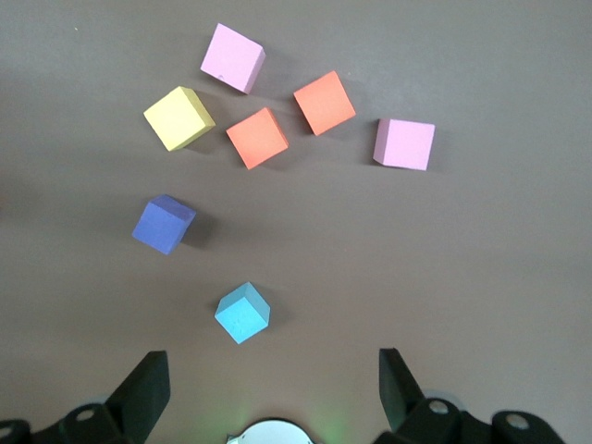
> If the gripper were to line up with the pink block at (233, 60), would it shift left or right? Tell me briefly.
The pink block at (233, 60)? left.
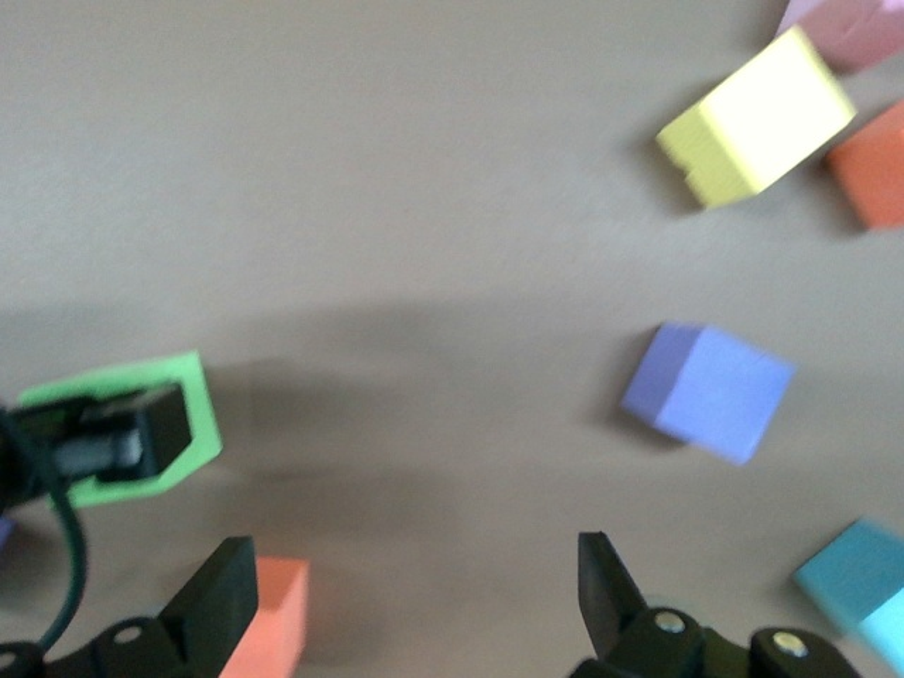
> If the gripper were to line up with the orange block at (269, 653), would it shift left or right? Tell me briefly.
The orange block at (269, 653)? left.
